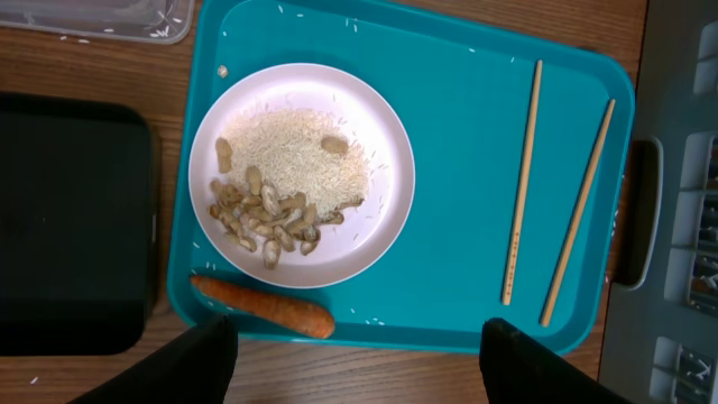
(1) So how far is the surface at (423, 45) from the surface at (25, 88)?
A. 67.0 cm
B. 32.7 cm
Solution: B
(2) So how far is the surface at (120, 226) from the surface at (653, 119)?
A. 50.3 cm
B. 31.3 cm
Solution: A
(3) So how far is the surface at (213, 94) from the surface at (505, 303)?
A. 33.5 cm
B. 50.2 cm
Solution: A
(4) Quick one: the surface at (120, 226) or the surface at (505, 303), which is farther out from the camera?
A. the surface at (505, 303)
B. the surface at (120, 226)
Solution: A
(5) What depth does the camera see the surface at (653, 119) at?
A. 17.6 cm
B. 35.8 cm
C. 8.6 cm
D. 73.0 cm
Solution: B
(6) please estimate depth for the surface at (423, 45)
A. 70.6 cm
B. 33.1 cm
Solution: B
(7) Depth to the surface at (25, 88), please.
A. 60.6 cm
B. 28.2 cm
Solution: B
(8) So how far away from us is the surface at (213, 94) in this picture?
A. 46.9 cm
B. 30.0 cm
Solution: B
